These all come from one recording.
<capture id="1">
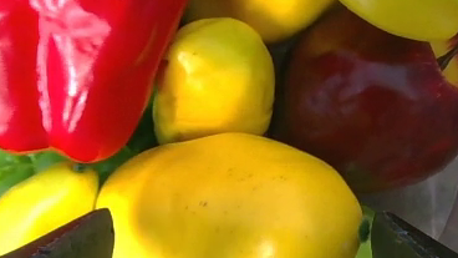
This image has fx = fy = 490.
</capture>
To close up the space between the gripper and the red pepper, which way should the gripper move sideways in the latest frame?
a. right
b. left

b.

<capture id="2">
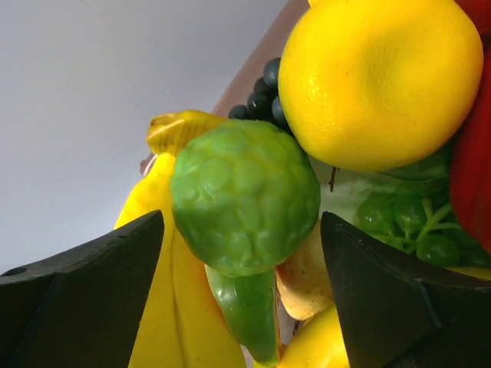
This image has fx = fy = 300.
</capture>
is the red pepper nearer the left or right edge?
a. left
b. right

b.

